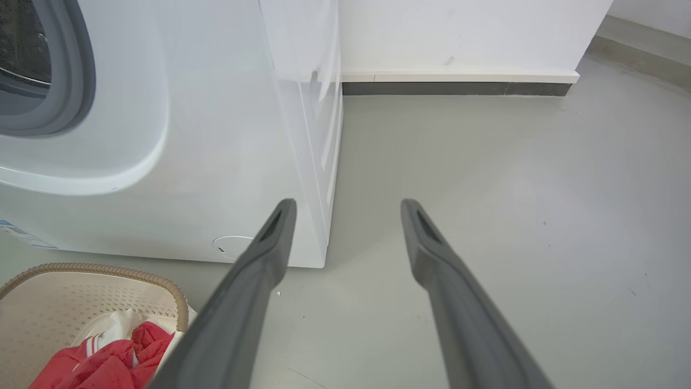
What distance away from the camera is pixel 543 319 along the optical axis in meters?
0.423

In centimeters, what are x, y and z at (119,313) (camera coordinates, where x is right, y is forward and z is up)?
(-35.6, 40.8, -19.3)

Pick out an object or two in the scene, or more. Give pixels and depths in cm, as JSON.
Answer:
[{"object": "washing machine", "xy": [189, 161], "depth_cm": 26.6}, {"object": "basket", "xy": [96, 268], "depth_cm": 35.1}, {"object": "clothes", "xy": [108, 368], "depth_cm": 31.4}, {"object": "dark skirting", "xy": [459, 87], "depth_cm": 80.1}]

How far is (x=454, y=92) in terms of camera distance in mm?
815

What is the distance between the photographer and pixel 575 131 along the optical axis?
69.4 centimetres

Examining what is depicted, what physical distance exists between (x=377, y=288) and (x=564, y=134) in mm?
654

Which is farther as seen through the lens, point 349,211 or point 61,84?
point 349,211

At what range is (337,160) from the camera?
664 millimetres

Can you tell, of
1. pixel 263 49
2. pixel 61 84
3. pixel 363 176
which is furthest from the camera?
pixel 363 176

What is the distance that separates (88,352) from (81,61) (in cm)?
40.8

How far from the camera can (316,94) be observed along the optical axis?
1.187ft

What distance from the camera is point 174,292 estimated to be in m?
0.330

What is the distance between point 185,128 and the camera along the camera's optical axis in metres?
0.231

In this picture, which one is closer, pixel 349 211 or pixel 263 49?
pixel 263 49

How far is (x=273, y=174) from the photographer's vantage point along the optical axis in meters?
0.275

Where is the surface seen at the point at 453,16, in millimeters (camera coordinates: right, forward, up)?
(275, 657, 438)

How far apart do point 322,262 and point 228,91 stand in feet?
1.077

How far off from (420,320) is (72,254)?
71.5cm
